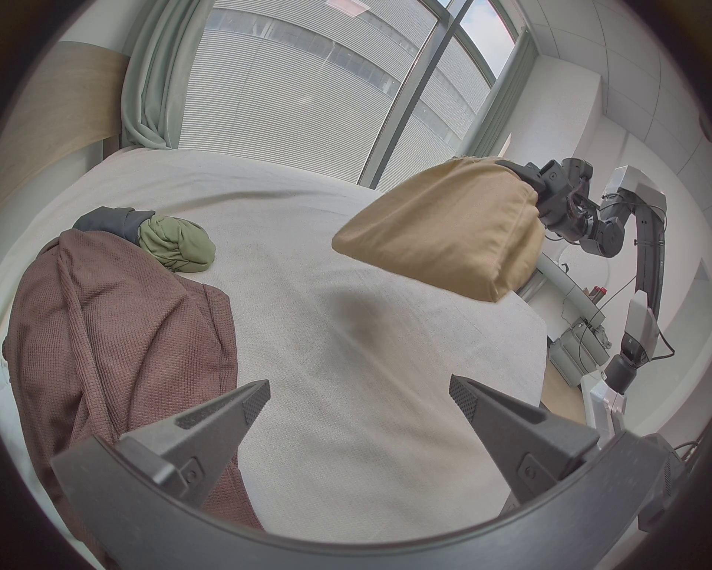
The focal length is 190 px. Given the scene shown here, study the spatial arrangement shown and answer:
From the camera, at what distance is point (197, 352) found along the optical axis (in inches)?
5.69

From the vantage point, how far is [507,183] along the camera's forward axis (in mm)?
143

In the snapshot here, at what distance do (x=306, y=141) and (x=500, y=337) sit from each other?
140.4 cm

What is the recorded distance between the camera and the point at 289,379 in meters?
0.185

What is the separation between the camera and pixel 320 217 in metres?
0.518

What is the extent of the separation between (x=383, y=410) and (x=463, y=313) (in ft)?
1.164

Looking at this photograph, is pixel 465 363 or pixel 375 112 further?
pixel 375 112

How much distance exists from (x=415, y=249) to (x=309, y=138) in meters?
1.297

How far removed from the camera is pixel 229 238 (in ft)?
0.992

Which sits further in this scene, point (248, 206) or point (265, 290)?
point (248, 206)

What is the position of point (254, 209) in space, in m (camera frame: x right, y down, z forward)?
(-0.242, -0.179, 0.408)

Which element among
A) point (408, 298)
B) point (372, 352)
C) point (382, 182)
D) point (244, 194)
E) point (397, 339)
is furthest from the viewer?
point (382, 182)

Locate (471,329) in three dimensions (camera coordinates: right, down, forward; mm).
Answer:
(273, 104, 404)

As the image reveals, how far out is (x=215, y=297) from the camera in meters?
0.204

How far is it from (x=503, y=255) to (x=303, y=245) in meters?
0.343

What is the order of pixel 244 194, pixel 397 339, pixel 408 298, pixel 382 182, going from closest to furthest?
1. pixel 397 339
2. pixel 408 298
3. pixel 244 194
4. pixel 382 182

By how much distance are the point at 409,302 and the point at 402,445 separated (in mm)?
265

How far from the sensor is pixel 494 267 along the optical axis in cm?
10.6

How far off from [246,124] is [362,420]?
135.7 centimetres

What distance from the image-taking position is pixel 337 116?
0.997 meters

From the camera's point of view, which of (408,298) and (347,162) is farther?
(347,162)

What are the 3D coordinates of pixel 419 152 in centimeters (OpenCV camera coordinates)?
(53.2, -109.7, 135.4)

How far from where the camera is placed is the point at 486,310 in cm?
51.8
